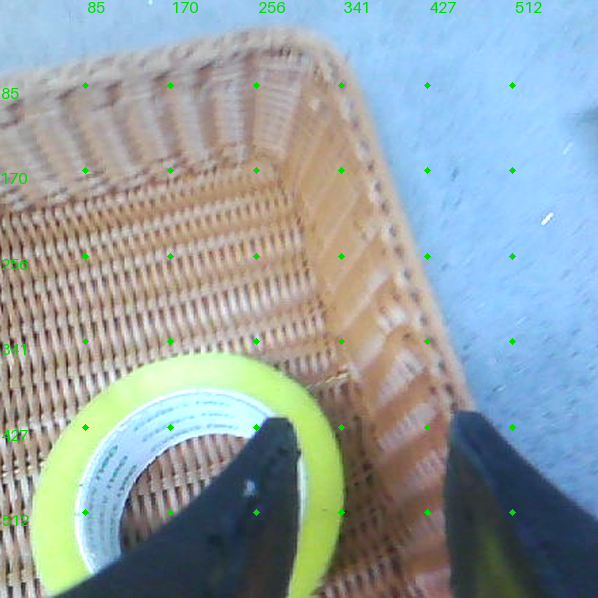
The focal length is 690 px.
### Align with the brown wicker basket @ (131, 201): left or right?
left

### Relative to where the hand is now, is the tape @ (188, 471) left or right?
left

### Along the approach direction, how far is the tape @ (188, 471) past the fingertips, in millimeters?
157

